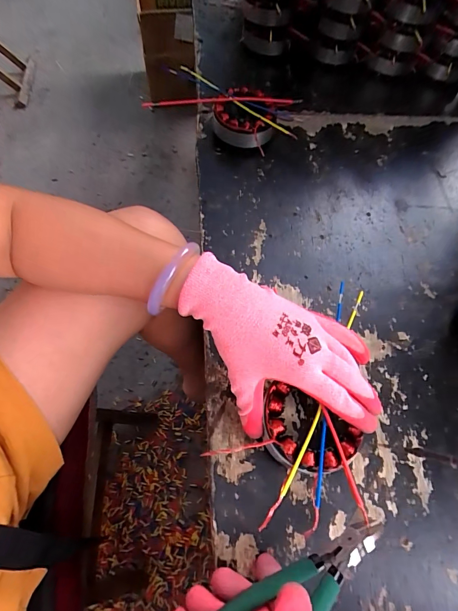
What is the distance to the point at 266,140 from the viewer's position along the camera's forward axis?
45.6cm

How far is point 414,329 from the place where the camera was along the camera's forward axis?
0.373m

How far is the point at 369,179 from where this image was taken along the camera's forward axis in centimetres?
46.0

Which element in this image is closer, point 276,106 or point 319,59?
point 276,106

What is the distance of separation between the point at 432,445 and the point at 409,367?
0.076 meters

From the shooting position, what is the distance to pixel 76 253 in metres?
0.281

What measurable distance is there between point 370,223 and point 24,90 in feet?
5.281

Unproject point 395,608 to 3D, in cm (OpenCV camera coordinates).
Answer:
(13.0, 23.7, 26.1)

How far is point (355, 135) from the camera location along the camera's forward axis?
19.56 inches

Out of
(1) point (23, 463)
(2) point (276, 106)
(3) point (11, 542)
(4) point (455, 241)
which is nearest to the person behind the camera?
(3) point (11, 542)

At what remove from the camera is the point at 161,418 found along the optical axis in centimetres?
84.2

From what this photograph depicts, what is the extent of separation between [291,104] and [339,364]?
1.287ft

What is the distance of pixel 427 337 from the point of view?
1.217 feet

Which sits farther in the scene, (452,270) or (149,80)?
(149,80)

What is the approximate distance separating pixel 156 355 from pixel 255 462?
0.658m

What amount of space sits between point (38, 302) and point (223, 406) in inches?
8.25

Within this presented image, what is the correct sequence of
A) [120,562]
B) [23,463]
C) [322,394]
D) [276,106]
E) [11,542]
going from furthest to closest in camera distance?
[120,562], [276,106], [23,463], [11,542], [322,394]

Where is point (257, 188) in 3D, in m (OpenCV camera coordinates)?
(0.037, -0.153, 0.438)

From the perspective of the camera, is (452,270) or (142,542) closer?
(452,270)

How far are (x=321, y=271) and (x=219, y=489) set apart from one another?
25.3cm

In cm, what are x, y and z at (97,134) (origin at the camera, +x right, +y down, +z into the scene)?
(-50.1, -65.3, 127.8)

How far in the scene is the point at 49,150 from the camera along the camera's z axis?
1.306m

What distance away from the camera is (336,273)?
0.392 metres
